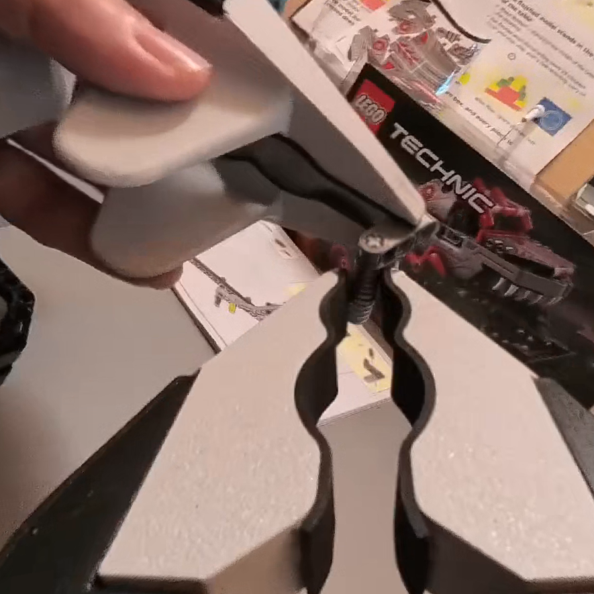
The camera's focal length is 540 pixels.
How far does the camera sit from the lego box at (509, 277) (cm)? No need to be exact. Tell me briefly.
=> Depth: 33 cm.
Please determine how far apart the black ridged rod at (362, 294) and the lego box at (509, 277) are. Give it in cm. No need to be exact. Tell me briefly.
=> That's roughly 23 cm.
Work out how far the black ridged rod at (362, 294) is from the camera's viewpoint. Give it in cm. No need to be exact. Tell me briefly.
=> Maybe 14 cm.
nearer the camera? the spot at (516, 476) or the spot at (484, 367)
Tell me briefly.
=> The spot at (516, 476) is closer.
